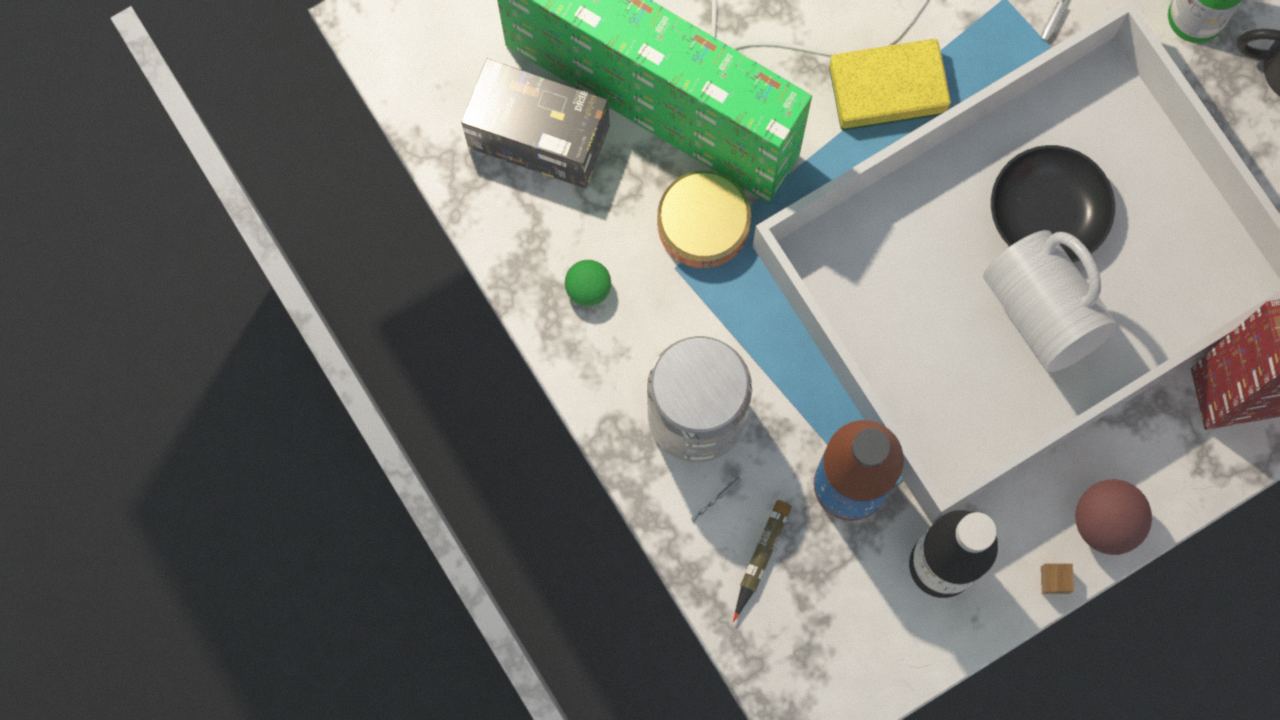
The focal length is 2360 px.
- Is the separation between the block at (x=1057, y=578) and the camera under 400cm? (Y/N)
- Y.
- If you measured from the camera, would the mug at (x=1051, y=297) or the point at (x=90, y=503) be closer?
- The mug at (x=1051, y=297).
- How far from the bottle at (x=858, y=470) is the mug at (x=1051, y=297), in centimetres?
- 25cm.
